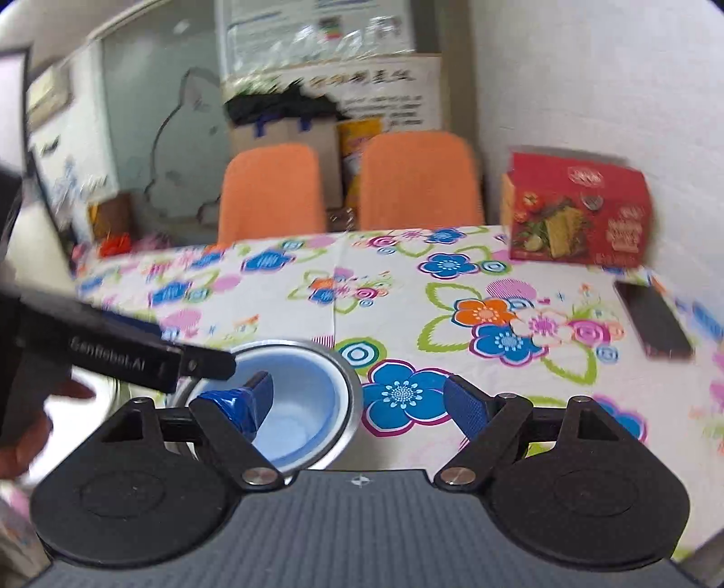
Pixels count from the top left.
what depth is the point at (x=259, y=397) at about 11.6 centimetres
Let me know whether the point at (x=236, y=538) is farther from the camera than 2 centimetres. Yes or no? yes
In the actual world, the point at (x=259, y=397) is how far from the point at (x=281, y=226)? about 93.1 centimetres
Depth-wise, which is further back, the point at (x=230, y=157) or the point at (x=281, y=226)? the point at (x=230, y=157)
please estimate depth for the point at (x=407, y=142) about 94.2 centimetres
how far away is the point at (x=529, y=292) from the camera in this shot about 37.9 centimetres
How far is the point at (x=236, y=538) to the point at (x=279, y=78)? about 154.6 centimetres
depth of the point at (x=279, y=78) about 120.1 centimetres
